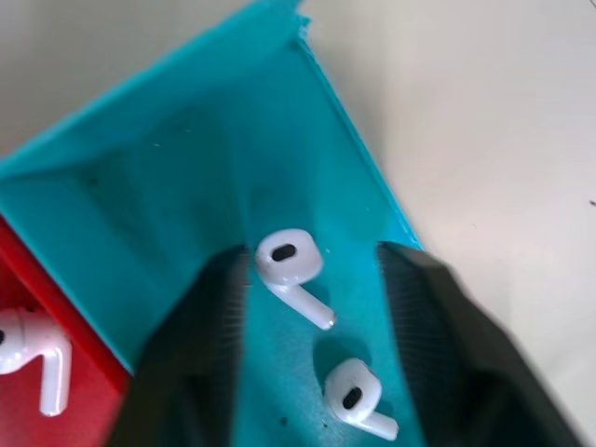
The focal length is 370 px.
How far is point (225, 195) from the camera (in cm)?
10.7
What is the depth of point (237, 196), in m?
0.108
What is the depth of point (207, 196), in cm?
10.6
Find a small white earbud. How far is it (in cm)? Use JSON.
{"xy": [352, 388], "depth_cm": 11.2}
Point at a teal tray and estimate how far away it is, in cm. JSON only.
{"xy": [228, 144], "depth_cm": 10.5}
